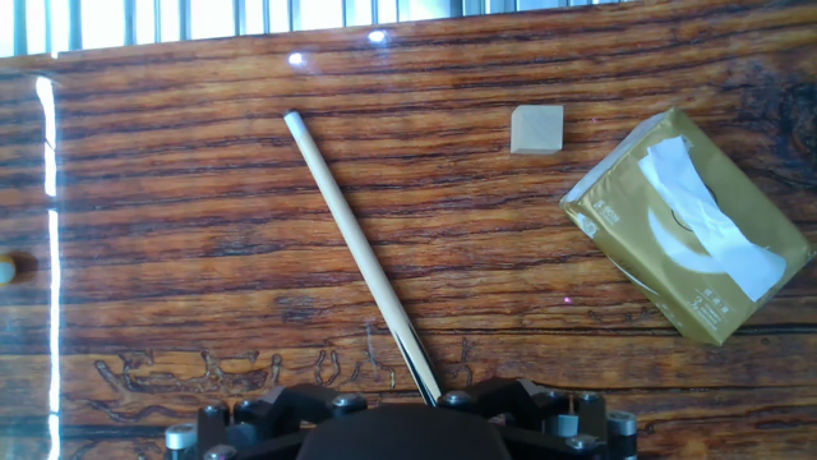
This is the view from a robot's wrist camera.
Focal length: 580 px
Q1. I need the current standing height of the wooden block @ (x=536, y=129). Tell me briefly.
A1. It's 32 mm tall.

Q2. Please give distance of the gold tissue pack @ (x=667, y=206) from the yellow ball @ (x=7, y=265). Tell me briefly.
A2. Approximately 449 mm.

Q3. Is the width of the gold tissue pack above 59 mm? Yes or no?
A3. yes

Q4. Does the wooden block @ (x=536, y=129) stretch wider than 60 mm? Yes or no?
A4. no

